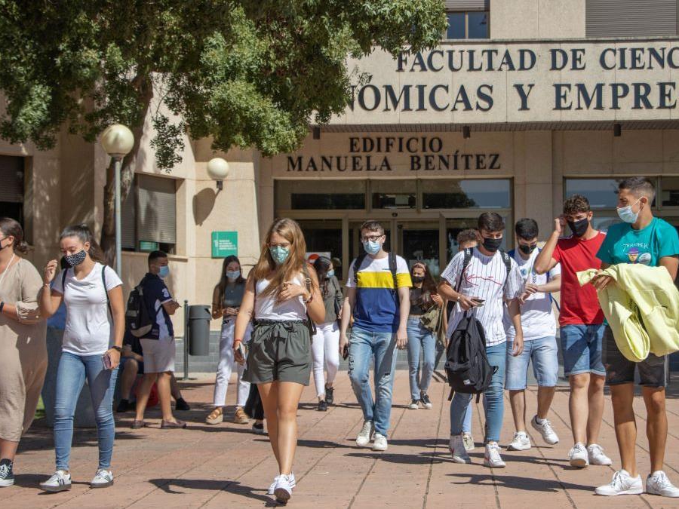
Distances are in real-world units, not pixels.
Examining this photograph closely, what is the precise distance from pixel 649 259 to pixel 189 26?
18.7 ft

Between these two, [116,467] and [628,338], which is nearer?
[628,338]

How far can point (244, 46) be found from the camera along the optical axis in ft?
44.5

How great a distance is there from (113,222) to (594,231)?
22.8 ft

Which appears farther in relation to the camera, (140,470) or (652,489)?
(140,470)

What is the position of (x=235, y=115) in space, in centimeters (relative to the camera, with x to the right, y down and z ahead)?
(-124, -164, 1327)

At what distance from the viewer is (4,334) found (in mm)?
7817

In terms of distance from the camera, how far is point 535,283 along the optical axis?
351 inches

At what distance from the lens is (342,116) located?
21083 millimetres

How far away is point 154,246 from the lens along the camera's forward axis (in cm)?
2119

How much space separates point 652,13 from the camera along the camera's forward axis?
22.6 meters

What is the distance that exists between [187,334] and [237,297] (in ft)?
16.7

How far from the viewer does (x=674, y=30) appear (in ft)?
74.0

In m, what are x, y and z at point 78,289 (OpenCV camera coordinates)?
(-1.79, 0.24, 7.72)

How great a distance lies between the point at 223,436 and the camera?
10.5m

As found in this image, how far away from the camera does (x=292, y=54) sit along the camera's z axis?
44.8 feet

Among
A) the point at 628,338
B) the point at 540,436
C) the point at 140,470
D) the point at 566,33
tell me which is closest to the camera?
the point at 628,338

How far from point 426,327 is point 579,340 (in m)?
4.98

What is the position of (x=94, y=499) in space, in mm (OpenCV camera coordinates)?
(-1539, 1542, 7067)

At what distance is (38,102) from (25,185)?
671 centimetres

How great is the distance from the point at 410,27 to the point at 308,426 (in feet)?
14.7

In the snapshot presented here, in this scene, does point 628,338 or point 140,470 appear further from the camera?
point 140,470

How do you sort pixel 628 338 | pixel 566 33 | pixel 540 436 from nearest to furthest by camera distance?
1. pixel 628 338
2. pixel 540 436
3. pixel 566 33
